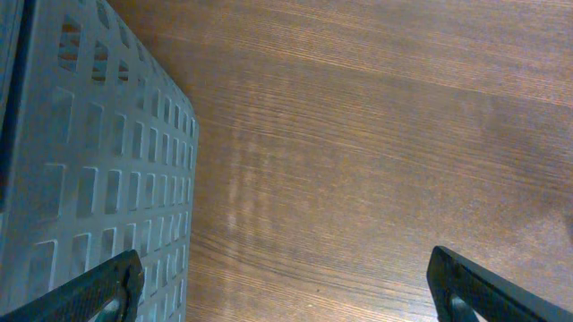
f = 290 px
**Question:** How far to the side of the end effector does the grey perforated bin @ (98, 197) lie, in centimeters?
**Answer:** Approximately 10.8 cm to the left.

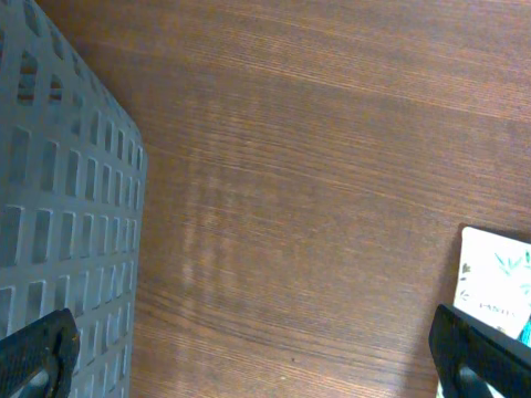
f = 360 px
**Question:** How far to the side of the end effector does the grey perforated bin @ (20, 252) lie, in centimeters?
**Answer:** Approximately 10.8 cm to the left.

